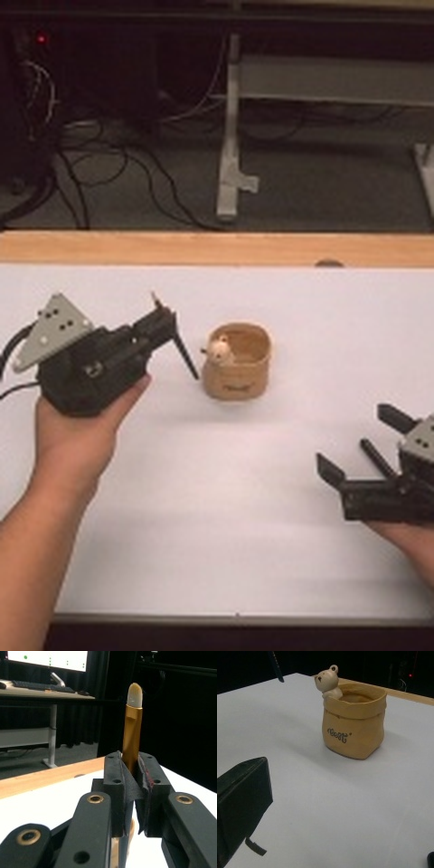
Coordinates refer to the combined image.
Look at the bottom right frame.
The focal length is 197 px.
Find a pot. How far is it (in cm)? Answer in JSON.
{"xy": [354, 725], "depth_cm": 22.7}
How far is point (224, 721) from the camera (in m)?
0.354
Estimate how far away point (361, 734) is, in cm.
23.3
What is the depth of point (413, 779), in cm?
22.5
